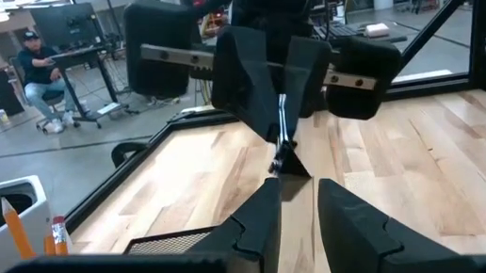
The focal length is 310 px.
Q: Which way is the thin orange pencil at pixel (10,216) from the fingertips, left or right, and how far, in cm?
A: 19.6 cm to the left
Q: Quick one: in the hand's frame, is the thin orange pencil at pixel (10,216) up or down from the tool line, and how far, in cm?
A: 6.9 cm down
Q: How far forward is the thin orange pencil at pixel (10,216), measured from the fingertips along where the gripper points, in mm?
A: 85 mm
